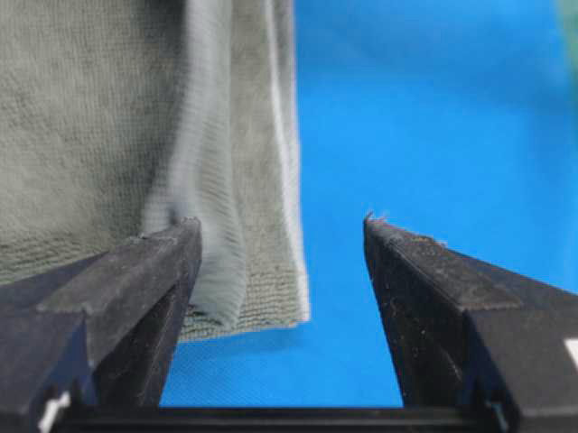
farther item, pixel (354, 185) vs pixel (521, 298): pixel (354, 185)
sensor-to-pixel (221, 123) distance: 231mm
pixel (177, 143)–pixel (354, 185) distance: 80mm
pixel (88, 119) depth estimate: 223mm
